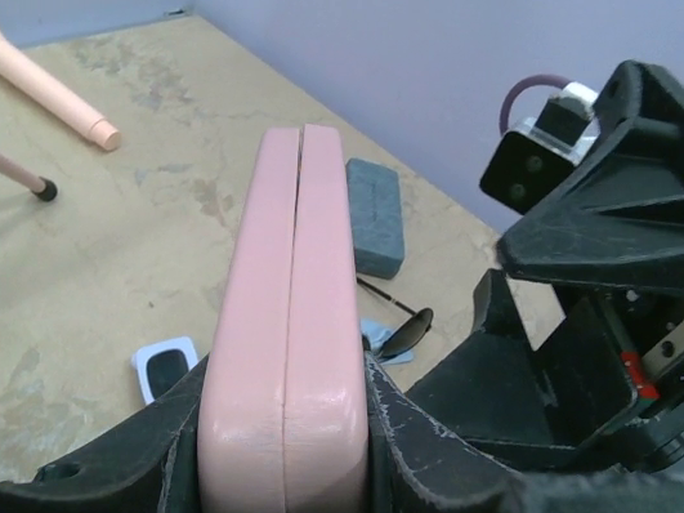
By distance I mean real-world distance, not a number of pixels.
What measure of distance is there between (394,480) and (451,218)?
26.78 inches

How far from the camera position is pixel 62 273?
471mm

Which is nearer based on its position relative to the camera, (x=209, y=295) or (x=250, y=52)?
(x=209, y=295)

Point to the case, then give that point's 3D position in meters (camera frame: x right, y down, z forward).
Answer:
(289, 281), at (-0.011, 0.005, 0.119)

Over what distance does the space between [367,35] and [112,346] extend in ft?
1.758

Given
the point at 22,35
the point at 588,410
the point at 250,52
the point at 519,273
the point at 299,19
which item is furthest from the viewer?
the point at 250,52

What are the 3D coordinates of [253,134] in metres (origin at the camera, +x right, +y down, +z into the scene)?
(-0.114, -0.155, 0.708)

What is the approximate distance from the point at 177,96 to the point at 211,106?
1.78 inches

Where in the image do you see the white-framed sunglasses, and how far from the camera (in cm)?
(168,365), 42.3 cm

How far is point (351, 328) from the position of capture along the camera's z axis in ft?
0.350

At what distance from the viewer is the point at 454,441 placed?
0.087m

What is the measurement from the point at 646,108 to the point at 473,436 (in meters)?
0.135

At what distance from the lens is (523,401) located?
0.751 feet

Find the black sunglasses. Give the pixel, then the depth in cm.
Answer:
(406,331), 53.4 cm

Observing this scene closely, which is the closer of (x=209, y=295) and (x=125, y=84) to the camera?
(x=209, y=295)

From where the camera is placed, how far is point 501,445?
0.699 ft

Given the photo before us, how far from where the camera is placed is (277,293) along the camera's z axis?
0.377 ft

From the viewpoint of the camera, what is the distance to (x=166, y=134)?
64.8cm

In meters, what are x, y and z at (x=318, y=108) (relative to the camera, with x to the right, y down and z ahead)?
(-0.034, -0.213, 0.807)

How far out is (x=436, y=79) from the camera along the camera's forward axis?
0.731 m
